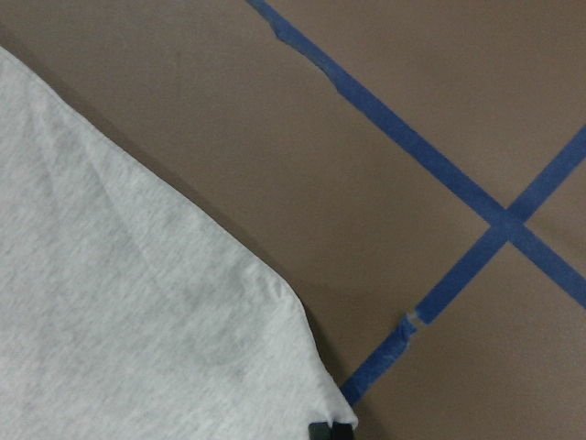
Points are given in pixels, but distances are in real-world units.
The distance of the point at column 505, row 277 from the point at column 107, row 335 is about 195 millimetres.
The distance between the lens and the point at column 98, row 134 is 214 millimetres.
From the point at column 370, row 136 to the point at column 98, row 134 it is 136 millimetres.
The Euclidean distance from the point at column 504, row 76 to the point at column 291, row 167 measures 109 millimetres.
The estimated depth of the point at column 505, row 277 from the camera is 195 millimetres.
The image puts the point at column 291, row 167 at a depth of 208 millimetres.
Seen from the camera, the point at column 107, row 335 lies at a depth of 213 millimetres.
